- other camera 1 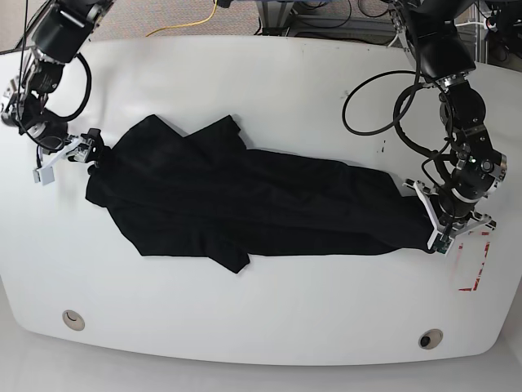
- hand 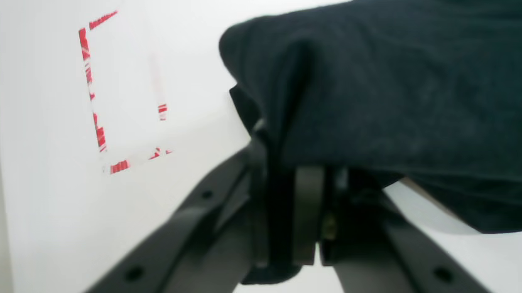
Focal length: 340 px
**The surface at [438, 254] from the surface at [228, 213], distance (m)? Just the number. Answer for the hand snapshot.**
0.047

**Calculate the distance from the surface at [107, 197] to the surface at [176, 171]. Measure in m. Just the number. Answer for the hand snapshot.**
0.083

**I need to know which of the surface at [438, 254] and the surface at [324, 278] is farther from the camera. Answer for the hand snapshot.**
surface at [324, 278]

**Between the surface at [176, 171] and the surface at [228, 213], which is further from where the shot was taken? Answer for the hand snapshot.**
surface at [176, 171]

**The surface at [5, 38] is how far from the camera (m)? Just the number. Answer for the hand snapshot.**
0.436

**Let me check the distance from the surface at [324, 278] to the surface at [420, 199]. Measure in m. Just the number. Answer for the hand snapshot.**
0.082

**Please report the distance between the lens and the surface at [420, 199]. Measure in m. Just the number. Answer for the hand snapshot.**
0.201

